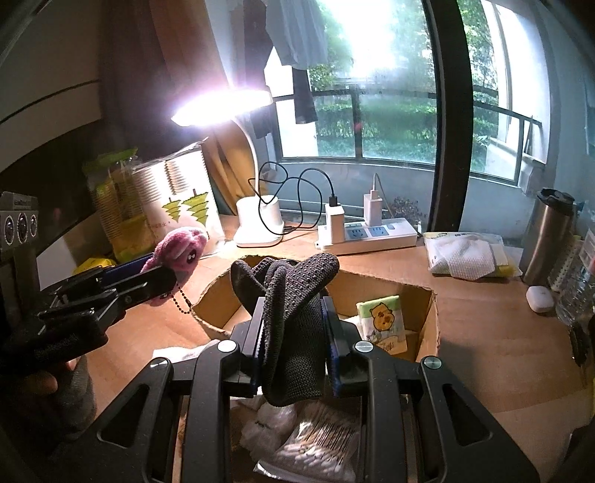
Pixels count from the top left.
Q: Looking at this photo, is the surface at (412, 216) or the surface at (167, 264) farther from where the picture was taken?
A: surface at (412, 216)
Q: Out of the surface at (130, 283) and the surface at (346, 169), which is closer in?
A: surface at (130, 283)
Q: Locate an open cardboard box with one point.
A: (428, 320)
